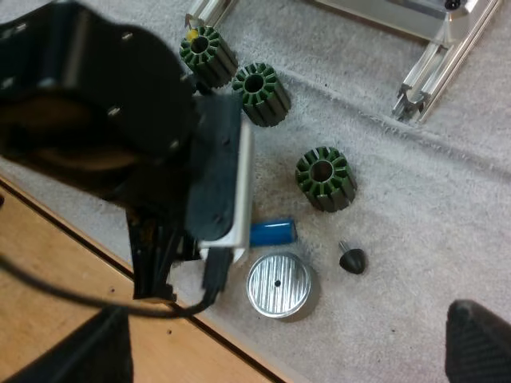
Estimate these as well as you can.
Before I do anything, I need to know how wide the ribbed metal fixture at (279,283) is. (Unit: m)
0.05 m.
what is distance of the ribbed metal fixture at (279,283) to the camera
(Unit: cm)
34 cm.
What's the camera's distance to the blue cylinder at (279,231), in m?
0.37 m.
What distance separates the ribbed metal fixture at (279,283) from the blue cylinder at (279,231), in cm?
4 cm.
